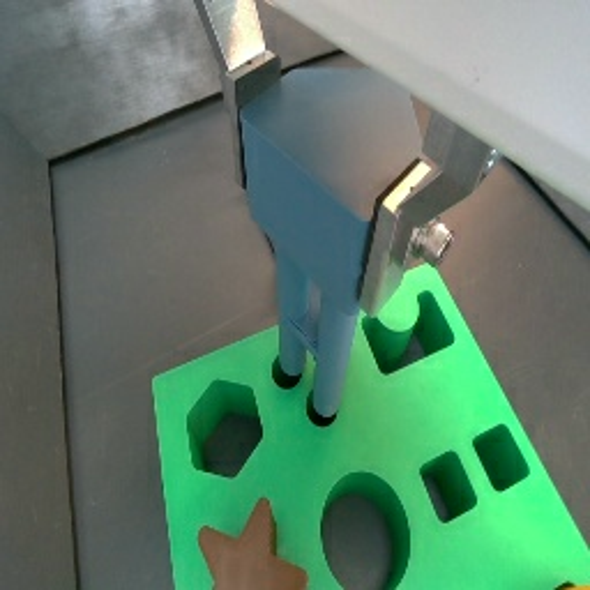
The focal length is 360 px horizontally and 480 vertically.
How far does the camera sit from pixel [33, 109]? Tell me briefly.

The z-distance from the camera to pixel [33, 109] is 17 in.

From the camera, how far is the board at pixel [531, 519]? Use a full sentence.

From the viewpoint of this photo, the board at pixel [531, 519] is 8 in away.

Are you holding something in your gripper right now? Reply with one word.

Yes

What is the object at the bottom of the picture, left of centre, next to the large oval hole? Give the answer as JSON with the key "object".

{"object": "a brown star-shaped piece"}

I want to know how far pixel [174, 551] is from the camera. Tell me briefly.

Measured from the camera, pixel [174, 551] is 8 in away.

Pixel [169, 452] further away than pixel [58, 229]?

no

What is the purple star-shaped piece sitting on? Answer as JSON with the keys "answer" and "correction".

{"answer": "the green board with cut-out holes", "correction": "The star-shaped piece is brown, not purple."}

